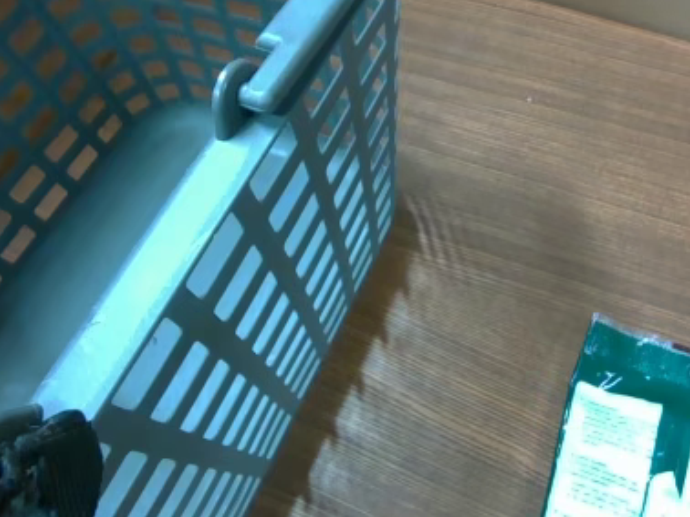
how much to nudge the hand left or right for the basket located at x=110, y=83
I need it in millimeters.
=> Left by 217 mm.
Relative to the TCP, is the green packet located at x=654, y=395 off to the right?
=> Yep.
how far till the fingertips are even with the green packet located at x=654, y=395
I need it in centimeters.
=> 21.2 cm.
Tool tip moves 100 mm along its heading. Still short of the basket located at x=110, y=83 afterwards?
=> Yep.
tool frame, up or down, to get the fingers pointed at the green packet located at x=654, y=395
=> Down.
